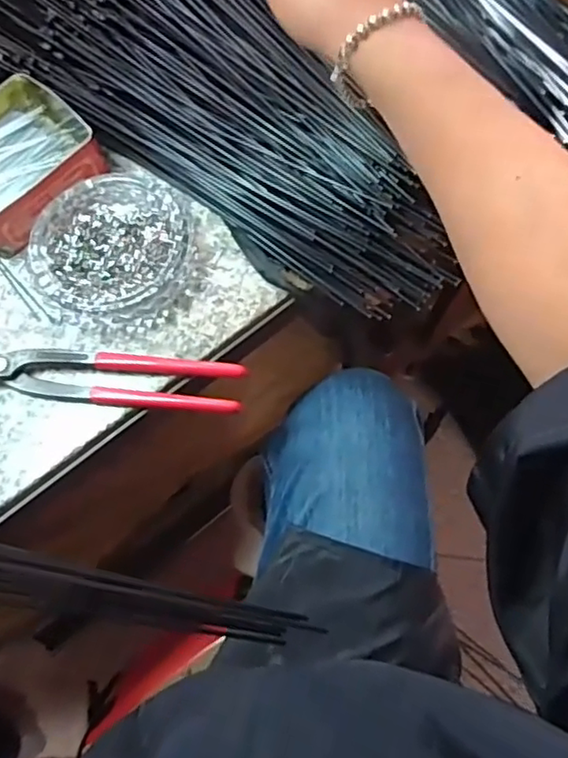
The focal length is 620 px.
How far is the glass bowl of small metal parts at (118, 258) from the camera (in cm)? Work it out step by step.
Edge pixels: (25, 250), (191, 249)
Actual span ~ 12.8 cm
Span in pixels = sqrt((191 - 25)**2 + (250 - 249)**2) = 166 px
Depth = focal length * actual span / span in pixels = 620 * 12.8 / 166 = 47.8 cm
